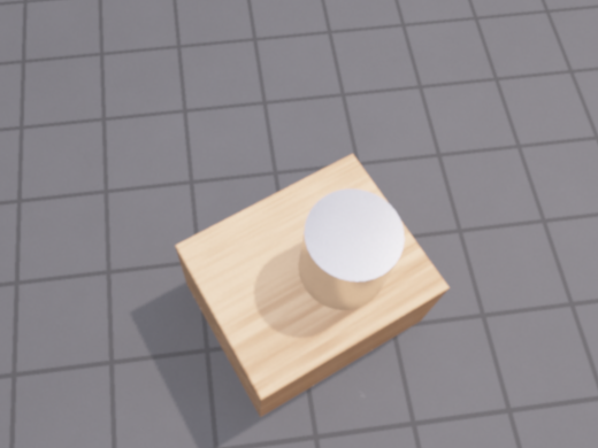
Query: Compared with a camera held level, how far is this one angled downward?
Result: 67 degrees
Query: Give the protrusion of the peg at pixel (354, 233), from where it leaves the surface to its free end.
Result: 3.3 cm
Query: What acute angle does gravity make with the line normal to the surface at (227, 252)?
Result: 0 degrees
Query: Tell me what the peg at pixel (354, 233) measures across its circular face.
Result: 3.2 cm
